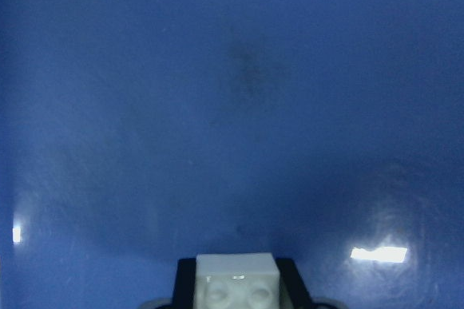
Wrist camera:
Question: Sideways, where's the block compared to the fingertips?
Answer: 0.1 inches to the left

